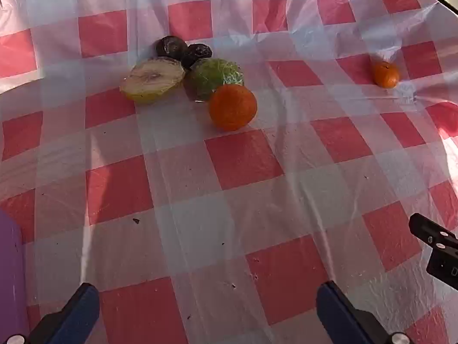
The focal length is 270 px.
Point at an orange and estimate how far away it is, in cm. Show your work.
Pixel: (232, 105)
Edge pixels: (215, 90), (248, 123)
Size in the image = √((248 - 215)² + (123 - 90)²) = 47 px
Actual size ≈ 4.0 cm
Depth = focal length · actual size / size in the image = 270 · 4.0 / 47 = 23.0 cm
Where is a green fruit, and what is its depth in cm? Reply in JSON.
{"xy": [210, 74], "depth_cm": 24.3}
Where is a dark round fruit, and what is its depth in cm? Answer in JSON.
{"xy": [196, 50], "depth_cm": 24.9}
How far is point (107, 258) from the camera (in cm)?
19.3
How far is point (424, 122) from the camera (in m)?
0.270
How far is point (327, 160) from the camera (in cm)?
23.3
